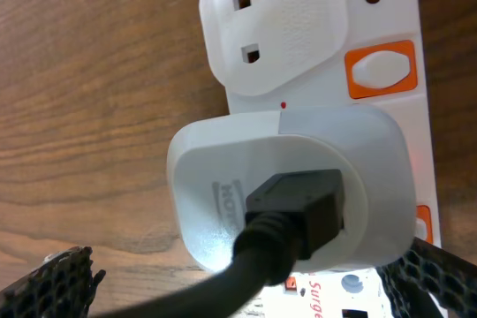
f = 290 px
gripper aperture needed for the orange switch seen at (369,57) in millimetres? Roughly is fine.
21 millimetres
